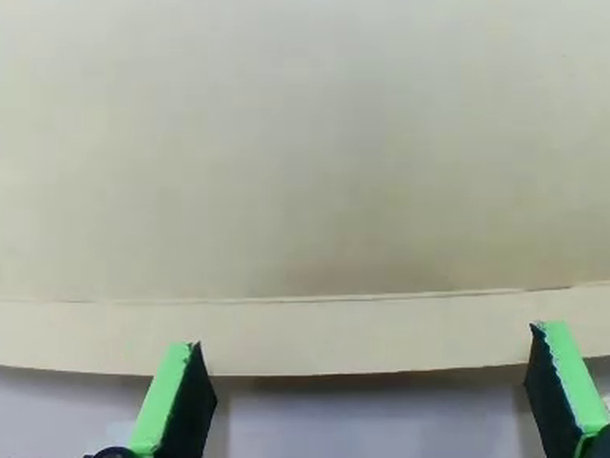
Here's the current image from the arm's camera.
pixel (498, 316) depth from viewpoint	15.8 cm.
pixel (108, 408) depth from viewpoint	17.0 cm.
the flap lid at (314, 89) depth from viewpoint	15.8 cm.
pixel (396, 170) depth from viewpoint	16.0 cm.
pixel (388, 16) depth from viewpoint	15.5 cm.
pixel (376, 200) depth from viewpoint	16.2 cm.
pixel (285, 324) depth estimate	16.5 cm.
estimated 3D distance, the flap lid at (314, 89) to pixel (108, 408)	11.7 cm.
